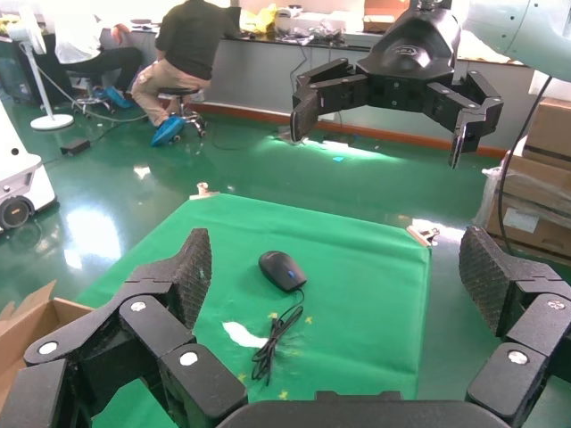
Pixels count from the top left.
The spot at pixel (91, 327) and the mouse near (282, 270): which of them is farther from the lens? The mouse near (282, 270)
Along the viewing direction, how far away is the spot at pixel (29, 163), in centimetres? Around 179 cm
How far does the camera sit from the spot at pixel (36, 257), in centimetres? Around 172 cm
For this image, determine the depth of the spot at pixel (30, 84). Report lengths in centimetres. Around 314 cm
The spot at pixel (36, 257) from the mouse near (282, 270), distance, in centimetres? Around 147 cm
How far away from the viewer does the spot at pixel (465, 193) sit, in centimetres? Around 219 cm
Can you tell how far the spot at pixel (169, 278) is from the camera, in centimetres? Around 12 cm
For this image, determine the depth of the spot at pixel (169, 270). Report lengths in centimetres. Around 13 cm
